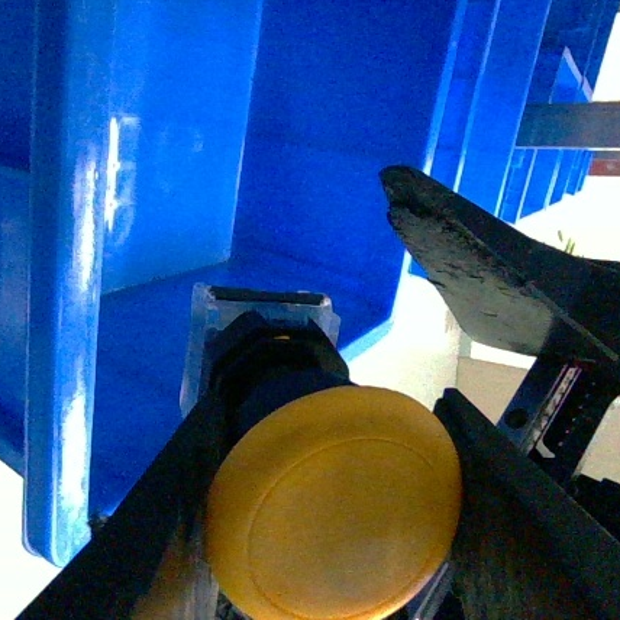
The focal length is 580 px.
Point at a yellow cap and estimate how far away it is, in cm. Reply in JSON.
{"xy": [333, 504], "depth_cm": 7.7}
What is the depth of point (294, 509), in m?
0.076
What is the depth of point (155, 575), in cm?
6.5
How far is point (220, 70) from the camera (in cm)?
45.7
